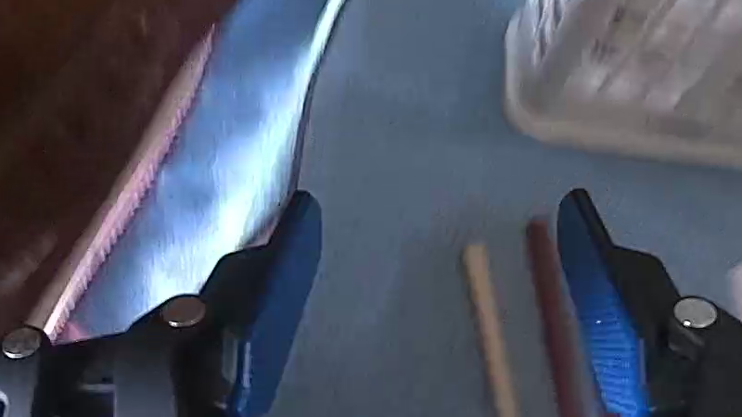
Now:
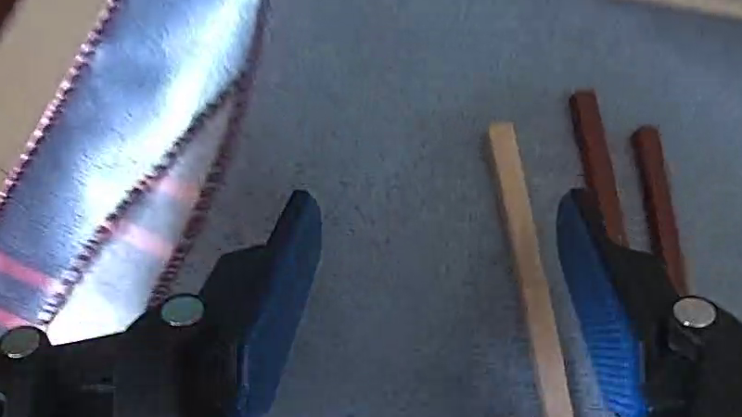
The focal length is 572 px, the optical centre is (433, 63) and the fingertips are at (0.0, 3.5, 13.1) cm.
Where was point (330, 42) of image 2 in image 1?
[345, 178]
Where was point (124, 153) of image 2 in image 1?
[182, 261]
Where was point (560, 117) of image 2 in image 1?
[520, 243]
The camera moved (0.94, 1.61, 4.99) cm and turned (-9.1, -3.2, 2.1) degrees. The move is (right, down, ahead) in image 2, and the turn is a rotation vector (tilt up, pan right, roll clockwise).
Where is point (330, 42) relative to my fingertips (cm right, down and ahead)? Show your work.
Same point in image 1: (345, 178)
Lens distortion: small
Corrected for the turn = (345, 178) rotated by (9.1, 3.2, -2.1) degrees = (381, 88)
Parallax in x = 381 - 330 = 51 px
Pixels from centre = 381 - 433 = -52 px
Depth = (focal length * move right - pixels from centre * move ahead) / parallax = (572 * 0.94 - (-52) * 4.99) / 51 = (537.68 - (-259.48)) / 51 = 797.16 / 51 = 15.6 cm
Right of the camera = (x - centre x) * depth / focal length = (330 - 433) * 15.6 / 572 = -2.8 cm
Down from the camera = (y - centre y) * depth / focal length = (42 - 63) * 15.6 / 572 = -0.6 cm
From the fingertips = (right, down, depth) - fingertips = (-2.8, -0.6, 15.6) - (0.0, 3.5, 13.1) = (-2.8, -4.1, 2.5) cm
Is that point where the fingertips would close? no
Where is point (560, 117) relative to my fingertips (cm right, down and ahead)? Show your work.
Same point in image 1: (520, 243)
Lens distortion: too large to triangulate
Depth ≈ 15.7 cm
Right of the camera = (x - centre x) * depth / focal length = (560 - 433) * 15.7 / 572 = 3.5 cm
Down from the camera = (y - centre y) * depth / focal length = (117 - 63) * 15.7 / 572 = 1.5 cm
From the fingertips = (right, down, depth) - fingertips = (3.5, 1.5, 15.7) - (0.0, 3.5, 13.1) = (3.5, -2.0, 2.6) cm
Is that point where the fingertips would close? no
